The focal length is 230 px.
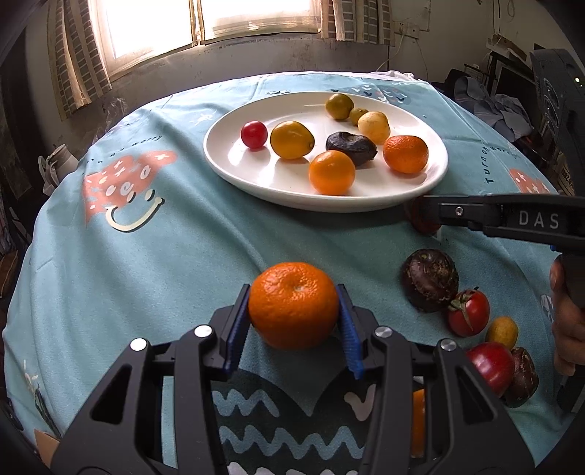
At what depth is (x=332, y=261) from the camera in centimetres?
14.4

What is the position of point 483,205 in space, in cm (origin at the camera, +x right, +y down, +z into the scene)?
(10.6, -1.4, 9.1)

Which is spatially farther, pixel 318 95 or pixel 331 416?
pixel 318 95

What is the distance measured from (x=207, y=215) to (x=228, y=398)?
13.3cm

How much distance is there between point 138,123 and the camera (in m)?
0.369

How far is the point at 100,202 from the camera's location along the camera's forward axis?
0.188 metres

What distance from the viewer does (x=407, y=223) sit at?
163 mm

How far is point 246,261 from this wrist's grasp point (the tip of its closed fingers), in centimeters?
3.8

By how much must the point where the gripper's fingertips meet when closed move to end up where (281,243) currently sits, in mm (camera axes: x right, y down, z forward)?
(-7, -27, 23)

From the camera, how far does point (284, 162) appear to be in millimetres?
213

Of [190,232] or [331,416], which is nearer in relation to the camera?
[331,416]

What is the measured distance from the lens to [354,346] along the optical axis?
2.95 inches

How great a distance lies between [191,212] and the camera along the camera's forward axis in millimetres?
175

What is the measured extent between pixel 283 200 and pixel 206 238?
65 millimetres

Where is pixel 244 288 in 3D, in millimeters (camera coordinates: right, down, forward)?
(-25, 29, 111)

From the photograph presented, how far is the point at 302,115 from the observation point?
28.4 centimetres

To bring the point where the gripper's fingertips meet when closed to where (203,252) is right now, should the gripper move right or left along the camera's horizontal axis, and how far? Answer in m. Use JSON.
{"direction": "left", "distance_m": 0.064}

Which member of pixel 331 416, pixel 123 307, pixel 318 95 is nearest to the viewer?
pixel 331 416

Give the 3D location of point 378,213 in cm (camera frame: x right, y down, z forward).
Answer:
(6.8, -1.5, 17.0)

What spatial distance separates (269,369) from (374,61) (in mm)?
1259

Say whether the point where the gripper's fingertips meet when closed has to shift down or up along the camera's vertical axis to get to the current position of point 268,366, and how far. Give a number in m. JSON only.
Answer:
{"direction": "down", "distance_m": 0.038}

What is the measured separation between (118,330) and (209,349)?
103mm

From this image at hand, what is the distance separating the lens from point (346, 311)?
94mm

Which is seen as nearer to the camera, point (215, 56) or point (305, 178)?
point (305, 178)

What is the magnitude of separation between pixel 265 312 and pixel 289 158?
15.4 centimetres

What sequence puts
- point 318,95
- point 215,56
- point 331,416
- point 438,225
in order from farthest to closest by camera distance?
1. point 215,56
2. point 318,95
3. point 438,225
4. point 331,416

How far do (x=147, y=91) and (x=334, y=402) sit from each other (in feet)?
4.025
